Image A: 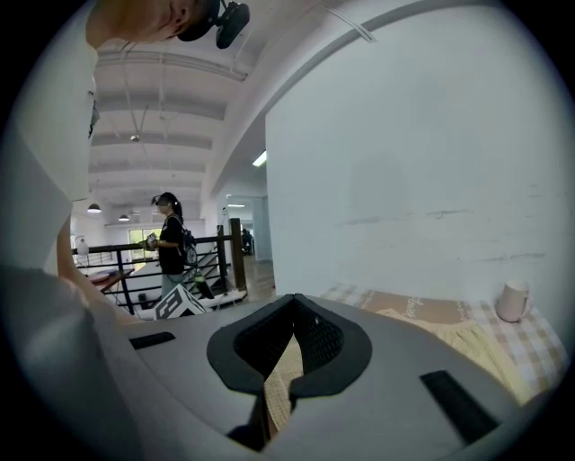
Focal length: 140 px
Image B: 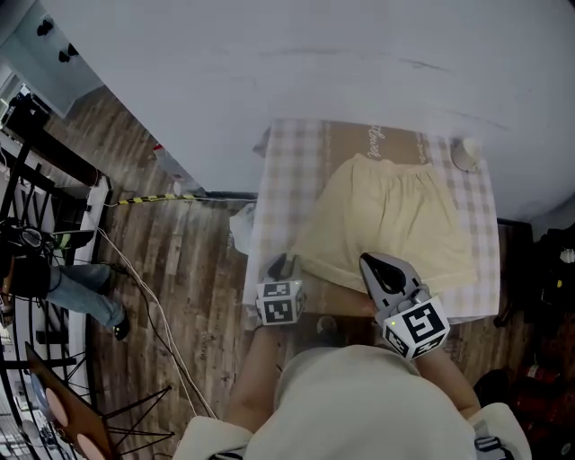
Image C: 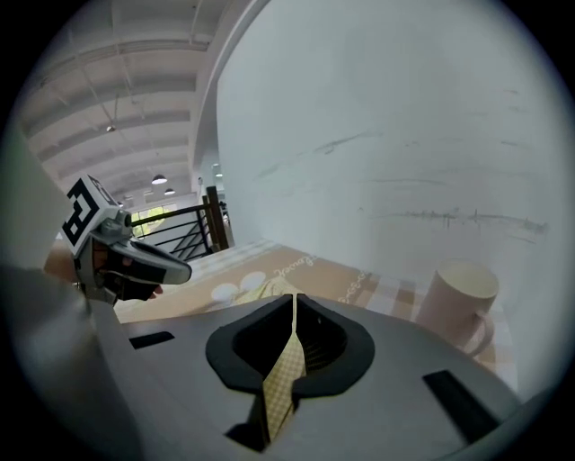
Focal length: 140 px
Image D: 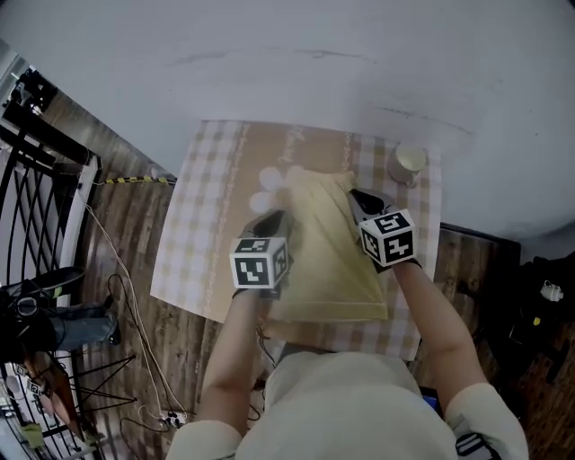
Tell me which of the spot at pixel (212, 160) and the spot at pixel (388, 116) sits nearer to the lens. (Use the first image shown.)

spot at pixel (388, 116)

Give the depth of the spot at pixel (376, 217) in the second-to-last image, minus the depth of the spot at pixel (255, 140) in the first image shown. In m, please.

-1.22

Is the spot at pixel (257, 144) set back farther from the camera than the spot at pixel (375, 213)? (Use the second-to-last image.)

Yep

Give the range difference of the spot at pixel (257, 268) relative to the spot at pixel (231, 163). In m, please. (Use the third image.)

-0.40

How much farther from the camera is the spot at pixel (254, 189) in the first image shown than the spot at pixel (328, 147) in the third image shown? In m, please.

4.19

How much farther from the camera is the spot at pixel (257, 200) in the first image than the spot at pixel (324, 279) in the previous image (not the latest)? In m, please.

4.38

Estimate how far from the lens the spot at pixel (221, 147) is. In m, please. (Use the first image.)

2.25

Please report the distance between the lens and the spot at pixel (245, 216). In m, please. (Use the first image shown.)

4.74

